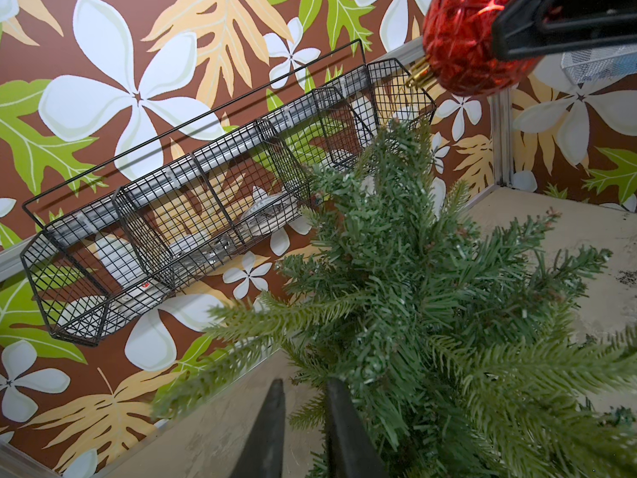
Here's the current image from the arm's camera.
Question: So how far away from us is point (x=40, y=97) in this picture? Answer in a sentence.
Answer: The z-distance from the camera to point (x=40, y=97) is 0.345 m.

Question: Please determine how far apart point (x=21, y=329) and point (x=226, y=10) are. Answer in a sentence.
Answer: The distance of point (x=21, y=329) from point (x=226, y=10) is about 0.547 m.

Question: Estimate the distance between the camera and point (x=226, y=10). Answer in a sentence.
Answer: As far as I can tell, point (x=226, y=10) is 0.407 m from the camera.

